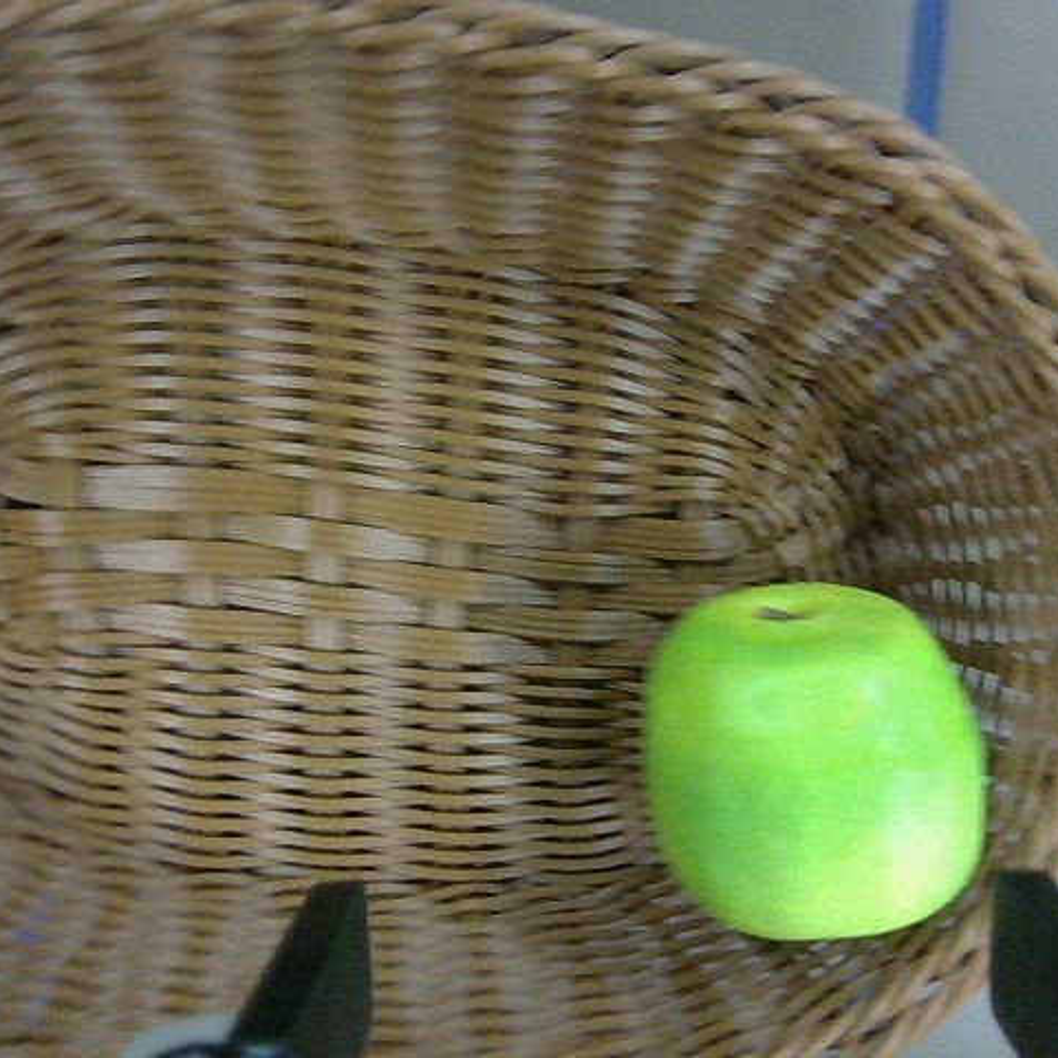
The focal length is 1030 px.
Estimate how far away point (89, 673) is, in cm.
25.9
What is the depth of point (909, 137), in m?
0.223
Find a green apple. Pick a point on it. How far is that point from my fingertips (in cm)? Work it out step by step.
Where the fingertips would meet: pixel (672, 898), depth ~ 16.0 cm
Green apple: pixel (816, 748), depth ~ 21.9 cm
Ahead = object depth - fingertip depth = 21.9 - 16.0 = 5.9 cm
Right of the fingertips ~ 3.5 cm
Down from the fingertips ~ -1.1 cm
Total distance = sqrt(ahead**2 + right**2 + down**2) = sqrt(5.9**2 + 3.5**2 + (-1.1)**2) = 6.9 cm
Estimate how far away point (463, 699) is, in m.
0.275
